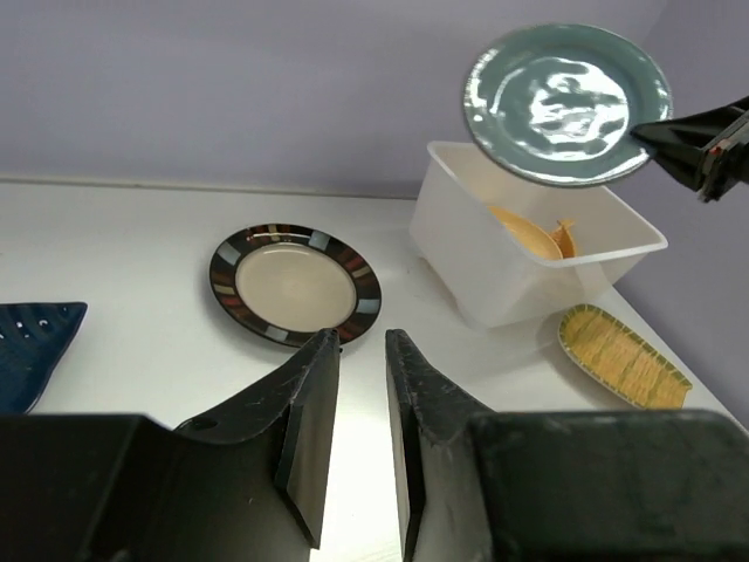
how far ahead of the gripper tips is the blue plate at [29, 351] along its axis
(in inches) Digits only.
5.1

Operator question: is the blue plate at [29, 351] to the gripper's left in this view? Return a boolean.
True

